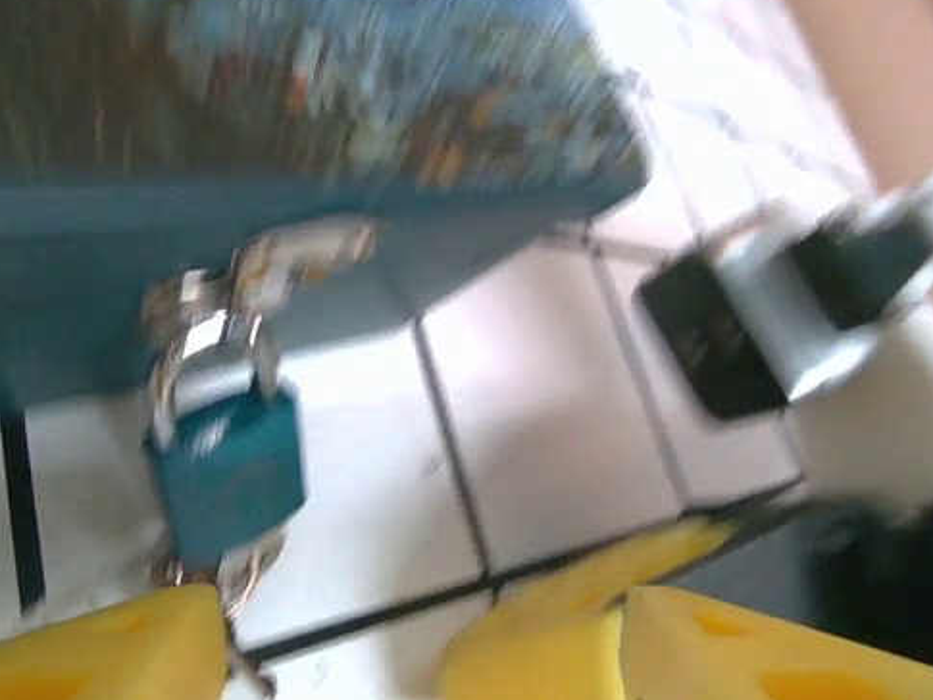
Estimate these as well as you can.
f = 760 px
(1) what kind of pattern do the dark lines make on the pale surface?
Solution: a grid, like tile joints
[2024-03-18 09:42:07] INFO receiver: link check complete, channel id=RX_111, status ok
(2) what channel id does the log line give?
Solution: the channel id is RX_111.
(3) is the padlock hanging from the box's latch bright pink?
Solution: no, the padlock on the latch is teal.
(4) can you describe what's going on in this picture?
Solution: a blurry close-up shows yellow gripper fingers near a box with a painted-looking lid and a lock on its latch, over a pale tiled surface with another dark and silver object off to the right.
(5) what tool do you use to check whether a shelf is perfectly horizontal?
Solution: a spirit level
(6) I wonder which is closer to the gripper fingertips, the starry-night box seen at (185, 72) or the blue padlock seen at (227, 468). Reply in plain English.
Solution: Looking at the starry-night box seen at (185, 72) and the blue padlock seen at (227, 468), the one closer to the robot's fingers is the blue padlock.
